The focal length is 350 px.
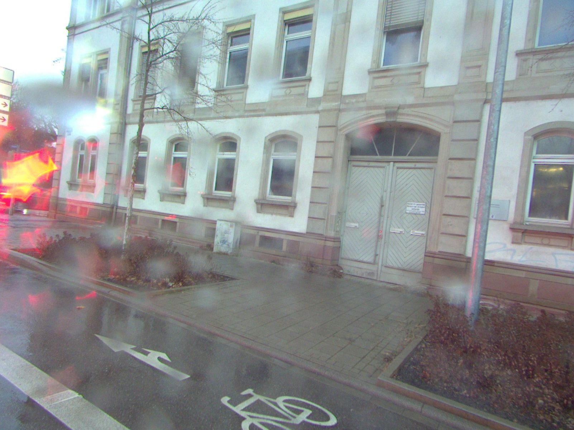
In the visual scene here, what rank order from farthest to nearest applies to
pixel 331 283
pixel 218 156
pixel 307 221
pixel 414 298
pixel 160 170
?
pixel 160 170
pixel 218 156
pixel 307 221
pixel 331 283
pixel 414 298

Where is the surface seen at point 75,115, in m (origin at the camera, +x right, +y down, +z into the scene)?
(-10.23, -4.60, 17.45)

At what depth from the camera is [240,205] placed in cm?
1175

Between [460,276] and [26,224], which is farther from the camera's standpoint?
[26,224]

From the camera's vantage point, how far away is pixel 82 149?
52.0 ft

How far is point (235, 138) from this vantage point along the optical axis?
12.0 meters

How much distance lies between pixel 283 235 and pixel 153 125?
7642mm

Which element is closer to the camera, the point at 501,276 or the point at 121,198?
the point at 501,276

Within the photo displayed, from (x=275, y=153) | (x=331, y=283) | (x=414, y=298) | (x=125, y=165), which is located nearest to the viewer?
(x=414, y=298)

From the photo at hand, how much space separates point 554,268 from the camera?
23.4 feet

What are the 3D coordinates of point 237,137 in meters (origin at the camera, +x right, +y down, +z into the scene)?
(-1.65, -2.51, 11.98)

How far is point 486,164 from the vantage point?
796 centimetres

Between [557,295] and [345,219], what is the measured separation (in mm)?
5135

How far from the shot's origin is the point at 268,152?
11.3 metres

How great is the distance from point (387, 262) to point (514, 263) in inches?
116

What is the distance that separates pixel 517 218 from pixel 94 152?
17.0m

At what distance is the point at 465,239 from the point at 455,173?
4.92 ft

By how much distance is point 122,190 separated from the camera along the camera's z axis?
15395 mm

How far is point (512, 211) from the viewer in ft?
25.1

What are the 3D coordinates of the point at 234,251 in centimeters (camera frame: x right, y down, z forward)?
(-167, 111, 1129)

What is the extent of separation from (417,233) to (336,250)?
221 cm

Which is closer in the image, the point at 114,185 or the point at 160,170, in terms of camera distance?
the point at 160,170

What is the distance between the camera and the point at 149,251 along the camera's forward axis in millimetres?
7211
